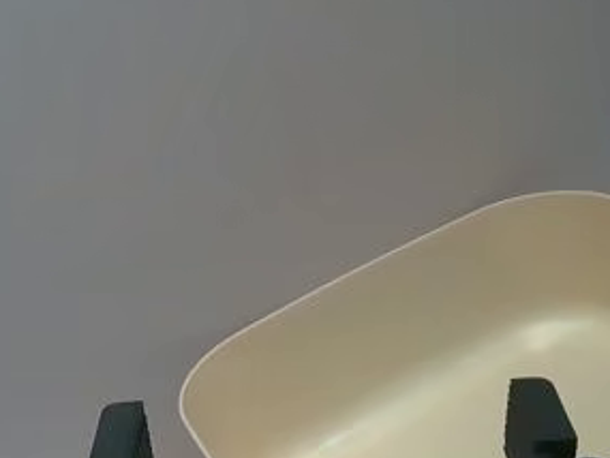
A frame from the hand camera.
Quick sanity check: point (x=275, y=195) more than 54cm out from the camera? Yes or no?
no
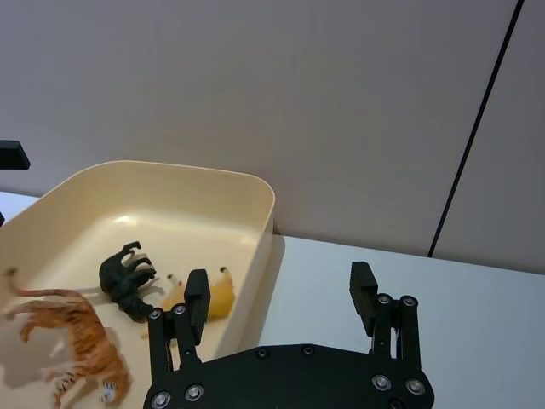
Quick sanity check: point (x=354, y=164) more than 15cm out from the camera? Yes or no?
yes
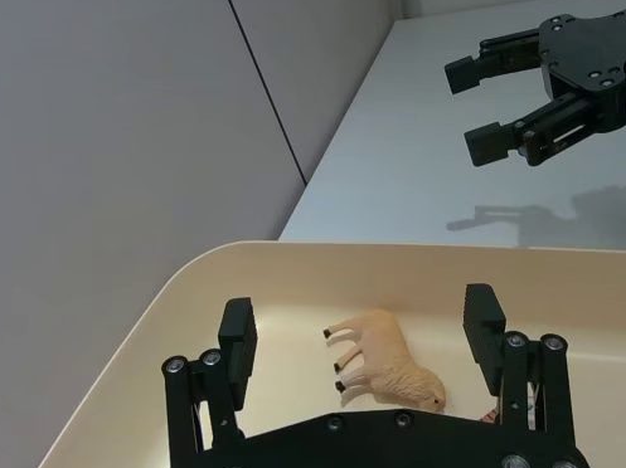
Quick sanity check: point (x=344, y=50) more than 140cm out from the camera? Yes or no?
no
